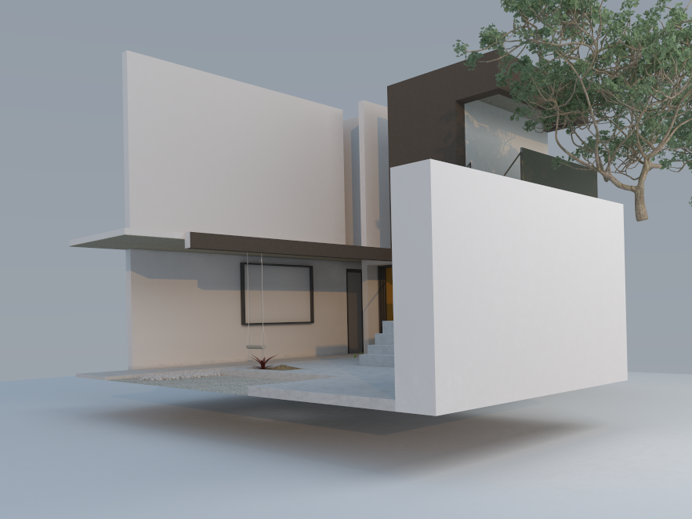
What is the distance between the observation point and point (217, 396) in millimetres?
13943

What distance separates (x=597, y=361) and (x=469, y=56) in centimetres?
472

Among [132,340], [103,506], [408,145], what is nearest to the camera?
[103,506]

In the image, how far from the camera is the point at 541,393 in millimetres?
7636

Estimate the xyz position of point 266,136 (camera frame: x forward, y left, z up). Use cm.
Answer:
(1500, 171, 263)

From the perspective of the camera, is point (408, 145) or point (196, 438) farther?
point (408, 145)

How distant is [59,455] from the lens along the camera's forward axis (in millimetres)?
7976

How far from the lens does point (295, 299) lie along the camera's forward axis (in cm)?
1522

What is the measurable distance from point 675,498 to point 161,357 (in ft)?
30.8

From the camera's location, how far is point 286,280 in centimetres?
1507

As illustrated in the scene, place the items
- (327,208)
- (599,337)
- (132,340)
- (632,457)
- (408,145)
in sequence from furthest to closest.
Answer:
(327,208) > (408,145) > (132,340) > (599,337) > (632,457)

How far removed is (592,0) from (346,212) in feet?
29.2

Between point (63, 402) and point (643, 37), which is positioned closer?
point (643, 37)

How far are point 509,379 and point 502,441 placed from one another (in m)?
1.55

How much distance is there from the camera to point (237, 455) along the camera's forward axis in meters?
7.80

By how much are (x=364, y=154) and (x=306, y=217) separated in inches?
77.6

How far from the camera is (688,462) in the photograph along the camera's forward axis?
706 cm

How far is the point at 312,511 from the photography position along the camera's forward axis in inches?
214

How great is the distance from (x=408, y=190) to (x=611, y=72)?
19.4 ft

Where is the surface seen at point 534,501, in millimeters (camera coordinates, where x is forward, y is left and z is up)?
(5649, -1563, -2005)

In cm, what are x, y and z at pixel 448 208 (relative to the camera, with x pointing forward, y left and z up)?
(661, -97, 47)

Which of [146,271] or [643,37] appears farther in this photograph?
[146,271]

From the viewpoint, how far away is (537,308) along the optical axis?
25.2 ft
